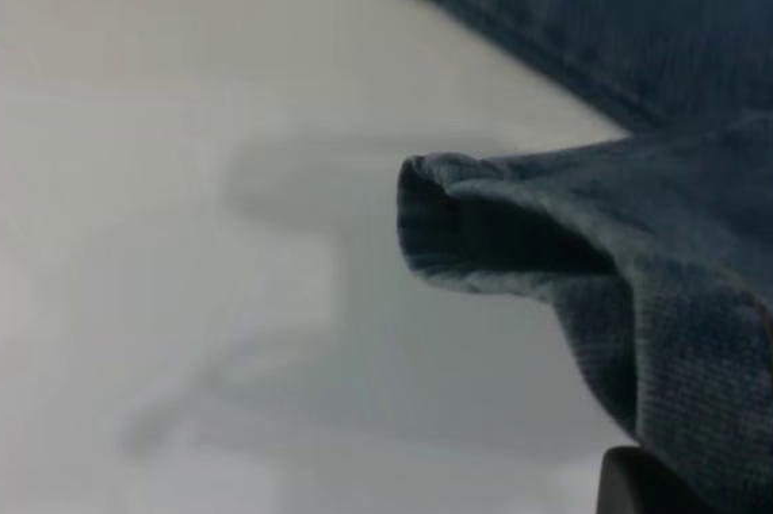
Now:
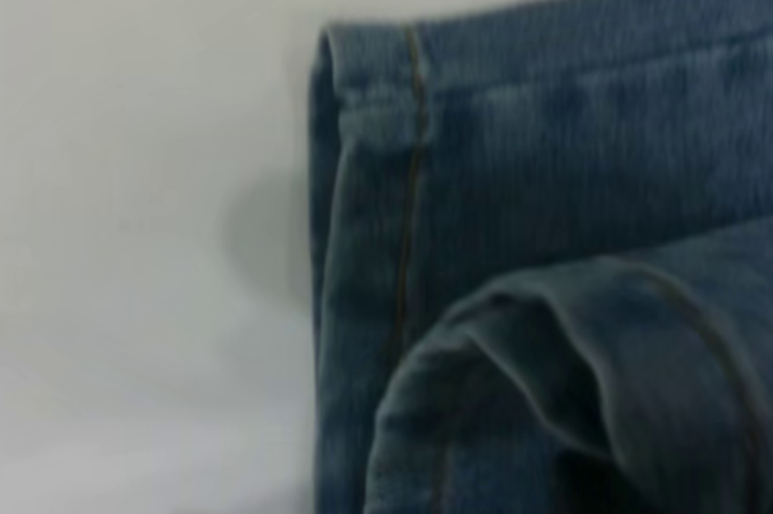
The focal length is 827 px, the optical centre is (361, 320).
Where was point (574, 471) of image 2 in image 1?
on the gripper
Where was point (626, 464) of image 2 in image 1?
on the gripper
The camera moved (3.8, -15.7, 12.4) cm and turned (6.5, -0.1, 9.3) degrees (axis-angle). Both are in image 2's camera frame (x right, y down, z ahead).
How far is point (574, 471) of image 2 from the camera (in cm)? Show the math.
Match in image 1: it moves with the camera, so can't triangulate
Depth ≈ 11.8 cm
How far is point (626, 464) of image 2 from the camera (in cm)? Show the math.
Match in image 1: it moves with the camera, so can't triangulate
Depth ≈ 11.8 cm
